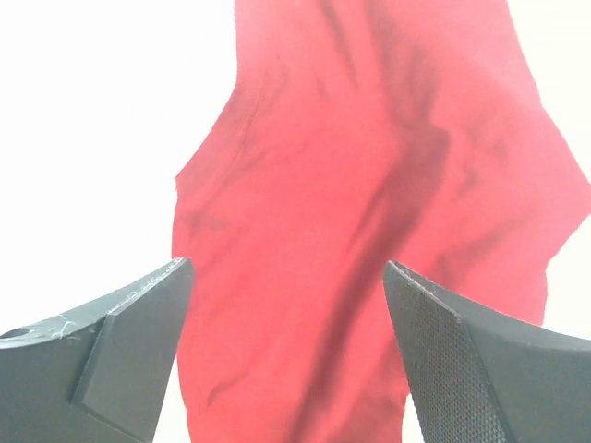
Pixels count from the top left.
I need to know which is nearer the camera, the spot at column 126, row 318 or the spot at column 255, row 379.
the spot at column 126, row 318
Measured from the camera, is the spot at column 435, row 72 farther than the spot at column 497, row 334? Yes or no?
yes
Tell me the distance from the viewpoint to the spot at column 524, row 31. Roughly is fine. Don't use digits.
twelve inches
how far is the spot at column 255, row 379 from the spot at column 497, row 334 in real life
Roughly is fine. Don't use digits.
nine inches
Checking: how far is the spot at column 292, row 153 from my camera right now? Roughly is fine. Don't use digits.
ten inches
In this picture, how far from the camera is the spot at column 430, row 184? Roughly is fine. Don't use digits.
twelve inches
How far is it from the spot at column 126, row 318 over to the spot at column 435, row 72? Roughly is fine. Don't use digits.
eleven inches
